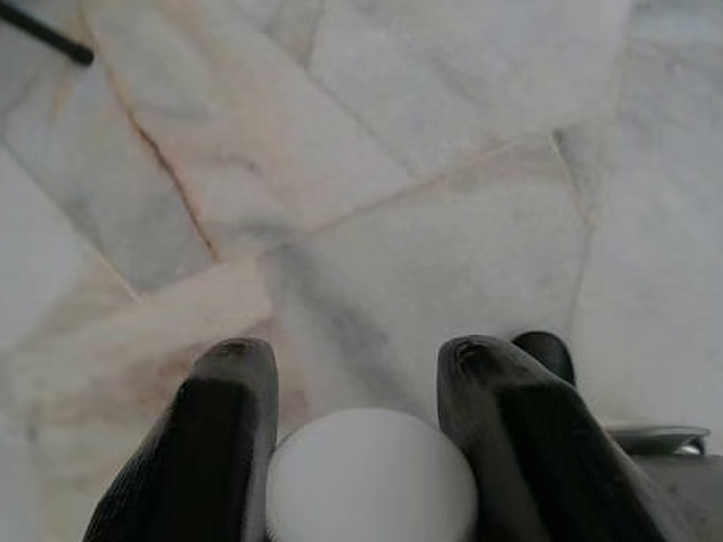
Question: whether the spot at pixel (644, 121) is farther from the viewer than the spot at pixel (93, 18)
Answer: no

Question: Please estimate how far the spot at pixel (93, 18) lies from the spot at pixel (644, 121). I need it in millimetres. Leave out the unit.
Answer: 671

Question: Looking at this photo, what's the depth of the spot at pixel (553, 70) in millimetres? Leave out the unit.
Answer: 716

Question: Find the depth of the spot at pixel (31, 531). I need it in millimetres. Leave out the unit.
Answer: 725

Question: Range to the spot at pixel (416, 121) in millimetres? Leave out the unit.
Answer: 723

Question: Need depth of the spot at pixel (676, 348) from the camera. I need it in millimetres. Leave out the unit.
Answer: 643

